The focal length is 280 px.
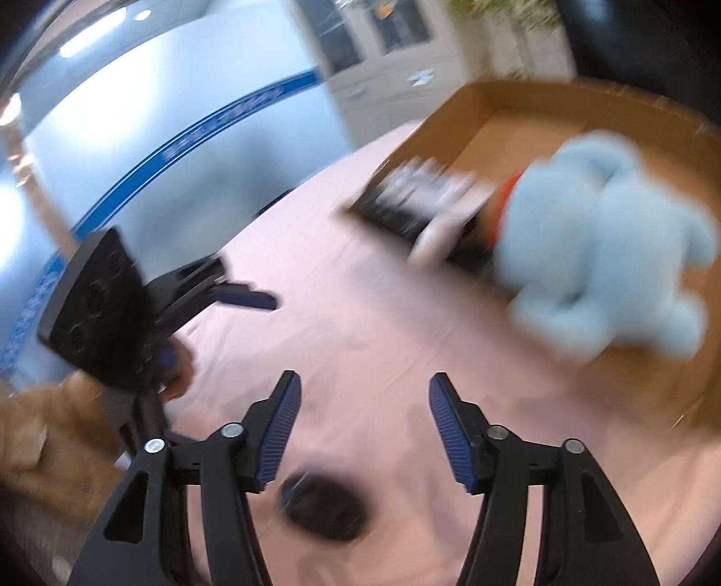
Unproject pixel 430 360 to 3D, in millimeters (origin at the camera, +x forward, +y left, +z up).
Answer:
(246, -58, -47)

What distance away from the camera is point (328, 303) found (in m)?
0.354

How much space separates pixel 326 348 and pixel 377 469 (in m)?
0.147

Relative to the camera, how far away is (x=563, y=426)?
0.157m

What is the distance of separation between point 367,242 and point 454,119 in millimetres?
224

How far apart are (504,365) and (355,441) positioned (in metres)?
0.143

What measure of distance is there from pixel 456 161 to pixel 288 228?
1.282 feet

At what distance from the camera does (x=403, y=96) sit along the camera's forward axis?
95.5 centimetres

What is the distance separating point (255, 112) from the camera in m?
1.033

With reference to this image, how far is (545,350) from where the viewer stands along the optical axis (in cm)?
20.1

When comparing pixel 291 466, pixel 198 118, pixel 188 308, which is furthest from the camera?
pixel 198 118

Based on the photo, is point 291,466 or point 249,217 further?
point 249,217

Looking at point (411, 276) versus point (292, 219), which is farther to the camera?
point (292, 219)

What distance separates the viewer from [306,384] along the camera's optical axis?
28.1cm

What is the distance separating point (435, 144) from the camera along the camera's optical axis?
0.992ft

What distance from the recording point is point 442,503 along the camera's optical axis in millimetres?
161

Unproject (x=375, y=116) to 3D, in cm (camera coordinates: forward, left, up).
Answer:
(113.6, -4.4, 95.4)
